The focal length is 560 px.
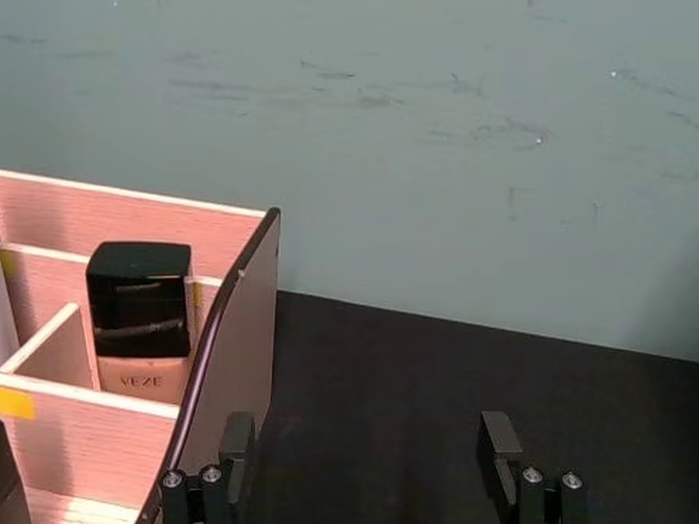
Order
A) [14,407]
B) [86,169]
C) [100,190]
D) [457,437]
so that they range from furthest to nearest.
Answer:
[86,169] > [457,437] > [100,190] > [14,407]

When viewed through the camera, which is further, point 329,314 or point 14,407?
point 329,314

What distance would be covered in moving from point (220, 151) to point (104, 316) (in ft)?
0.81

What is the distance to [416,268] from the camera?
1.522 feet

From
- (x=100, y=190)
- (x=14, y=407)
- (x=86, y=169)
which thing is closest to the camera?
(x=14, y=407)

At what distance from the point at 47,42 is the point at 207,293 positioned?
0.30 m

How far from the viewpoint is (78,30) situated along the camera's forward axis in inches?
15.95

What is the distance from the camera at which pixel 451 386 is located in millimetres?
388

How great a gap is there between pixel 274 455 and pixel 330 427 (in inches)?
1.59

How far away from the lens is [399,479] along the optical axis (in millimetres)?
317

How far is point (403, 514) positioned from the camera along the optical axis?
29.8cm

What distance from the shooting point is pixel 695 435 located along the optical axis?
0.38 m

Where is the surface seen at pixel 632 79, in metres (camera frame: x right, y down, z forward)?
(0.191, -0.123, 0.373)

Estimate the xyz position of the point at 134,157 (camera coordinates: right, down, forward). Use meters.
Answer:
(-0.175, -0.086, 0.448)

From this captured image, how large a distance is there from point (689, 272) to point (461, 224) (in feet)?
0.60

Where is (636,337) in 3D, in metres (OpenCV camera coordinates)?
(0.242, 0.064, 0.470)

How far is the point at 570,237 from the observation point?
433 millimetres

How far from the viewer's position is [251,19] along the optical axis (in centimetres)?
38.5

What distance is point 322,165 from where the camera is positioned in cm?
43.1

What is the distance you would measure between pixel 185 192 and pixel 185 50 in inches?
4.48

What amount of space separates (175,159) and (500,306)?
29.6 cm

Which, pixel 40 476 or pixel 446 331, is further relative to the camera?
pixel 446 331

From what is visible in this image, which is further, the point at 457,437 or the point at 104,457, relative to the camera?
the point at 457,437
